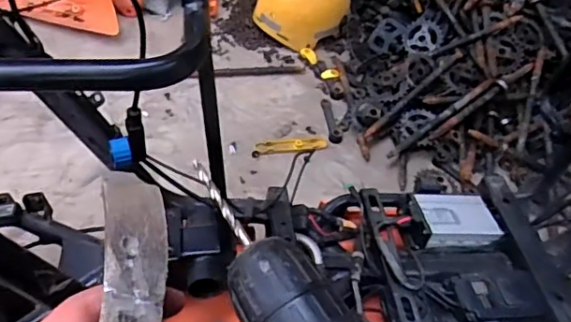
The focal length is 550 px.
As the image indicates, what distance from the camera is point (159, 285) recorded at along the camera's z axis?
22.3 cm

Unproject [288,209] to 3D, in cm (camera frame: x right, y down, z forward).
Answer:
(0.3, 5.8, 67.5)

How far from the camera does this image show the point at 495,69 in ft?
3.98

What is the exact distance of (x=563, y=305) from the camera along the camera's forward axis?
0.64 metres

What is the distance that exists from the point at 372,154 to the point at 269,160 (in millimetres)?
219

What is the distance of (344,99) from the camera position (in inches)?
49.51

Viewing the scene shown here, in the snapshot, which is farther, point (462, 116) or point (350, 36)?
point (350, 36)

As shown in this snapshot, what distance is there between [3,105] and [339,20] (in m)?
0.81

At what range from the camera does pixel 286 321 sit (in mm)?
198

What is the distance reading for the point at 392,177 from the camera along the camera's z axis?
1.14 meters

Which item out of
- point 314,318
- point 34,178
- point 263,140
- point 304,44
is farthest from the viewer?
point 304,44

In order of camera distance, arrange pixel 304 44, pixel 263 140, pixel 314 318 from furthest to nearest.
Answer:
1. pixel 304 44
2. pixel 263 140
3. pixel 314 318

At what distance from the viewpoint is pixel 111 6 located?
4.257 ft

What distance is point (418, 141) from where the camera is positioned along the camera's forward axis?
1169mm

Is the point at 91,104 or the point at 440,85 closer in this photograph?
the point at 91,104

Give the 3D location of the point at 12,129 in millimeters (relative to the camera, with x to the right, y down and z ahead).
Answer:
(-562, -64, 1101)

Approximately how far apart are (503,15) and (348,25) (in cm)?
36.9

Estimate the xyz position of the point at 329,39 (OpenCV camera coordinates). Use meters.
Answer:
(0.112, -0.309, 1.401)

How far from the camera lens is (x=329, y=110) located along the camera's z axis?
1.25 meters

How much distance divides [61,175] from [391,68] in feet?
2.43

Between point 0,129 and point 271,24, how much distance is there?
0.66 meters

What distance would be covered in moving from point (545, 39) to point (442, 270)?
2.653ft
